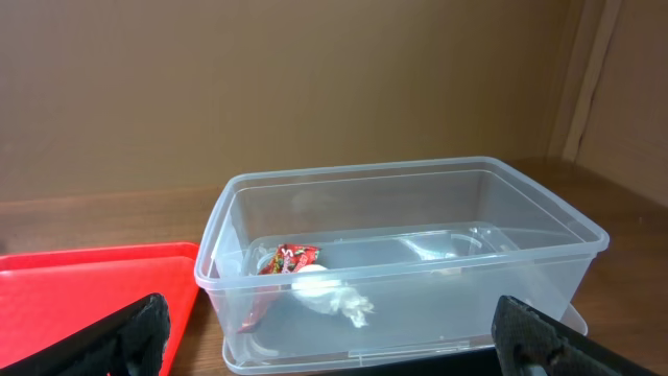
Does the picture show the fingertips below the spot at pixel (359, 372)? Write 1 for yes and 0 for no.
0
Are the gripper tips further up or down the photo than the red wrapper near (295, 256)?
down
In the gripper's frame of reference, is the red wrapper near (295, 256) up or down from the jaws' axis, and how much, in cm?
16.3 cm down
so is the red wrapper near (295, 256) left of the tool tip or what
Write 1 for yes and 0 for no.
1
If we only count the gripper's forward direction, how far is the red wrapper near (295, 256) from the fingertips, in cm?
24.9 cm
